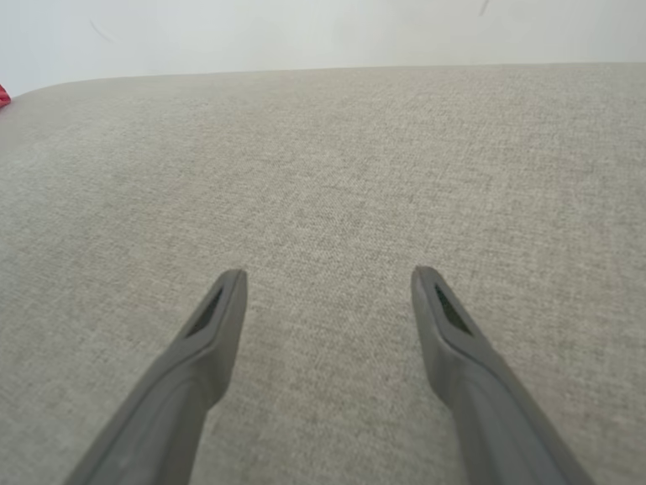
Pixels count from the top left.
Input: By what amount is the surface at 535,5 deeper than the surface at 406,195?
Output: 8.7 inches
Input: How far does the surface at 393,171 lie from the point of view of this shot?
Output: 7.1 inches
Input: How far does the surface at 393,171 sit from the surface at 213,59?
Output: 19.6 inches
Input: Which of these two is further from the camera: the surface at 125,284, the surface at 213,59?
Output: the surface at 213,59
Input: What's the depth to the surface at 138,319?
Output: 5.6 inches
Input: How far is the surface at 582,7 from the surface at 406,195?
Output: 13.7 inches
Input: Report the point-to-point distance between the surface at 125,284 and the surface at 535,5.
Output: 17.0 inches
